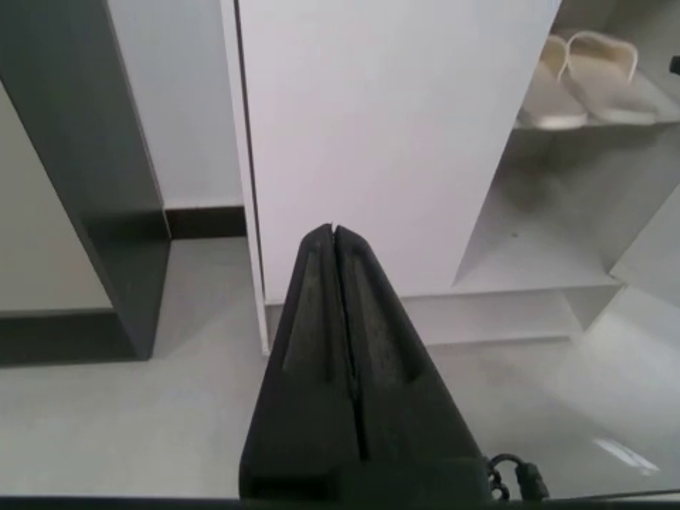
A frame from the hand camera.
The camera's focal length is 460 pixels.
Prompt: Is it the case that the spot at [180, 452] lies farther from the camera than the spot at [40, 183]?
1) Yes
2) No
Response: 1

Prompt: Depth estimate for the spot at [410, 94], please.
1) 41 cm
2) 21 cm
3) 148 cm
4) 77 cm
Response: 1

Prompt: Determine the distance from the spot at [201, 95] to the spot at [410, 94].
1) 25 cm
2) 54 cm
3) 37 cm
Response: 3

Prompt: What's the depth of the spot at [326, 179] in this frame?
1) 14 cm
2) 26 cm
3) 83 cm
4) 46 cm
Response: 4

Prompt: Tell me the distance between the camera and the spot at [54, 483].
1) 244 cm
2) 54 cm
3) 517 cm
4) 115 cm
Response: 2

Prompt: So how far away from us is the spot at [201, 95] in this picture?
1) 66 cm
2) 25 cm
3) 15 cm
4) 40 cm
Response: 1

